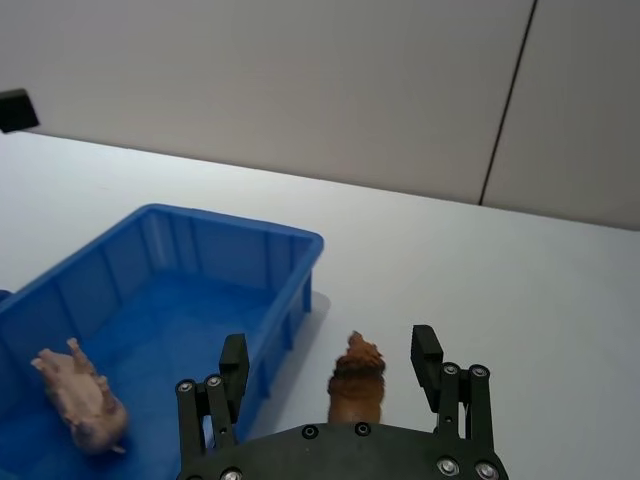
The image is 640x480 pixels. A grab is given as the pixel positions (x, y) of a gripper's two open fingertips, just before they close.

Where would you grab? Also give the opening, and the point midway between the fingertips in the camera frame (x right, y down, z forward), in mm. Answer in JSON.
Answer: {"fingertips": [[38, 424], [114, 369]], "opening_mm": 49, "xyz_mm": [-155, 100, 252]}

